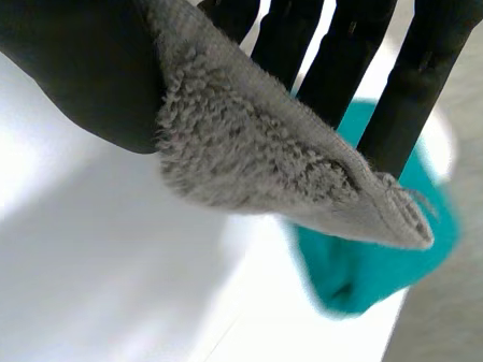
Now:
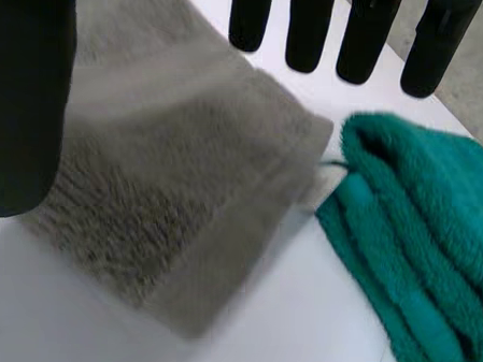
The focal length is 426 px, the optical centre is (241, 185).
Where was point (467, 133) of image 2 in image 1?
hidden
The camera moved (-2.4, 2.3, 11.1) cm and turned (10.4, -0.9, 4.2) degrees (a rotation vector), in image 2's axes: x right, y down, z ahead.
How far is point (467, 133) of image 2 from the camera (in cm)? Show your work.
Same point in image 1: hidden, so can't triangulate
Estimated depth: about 55.8 cm
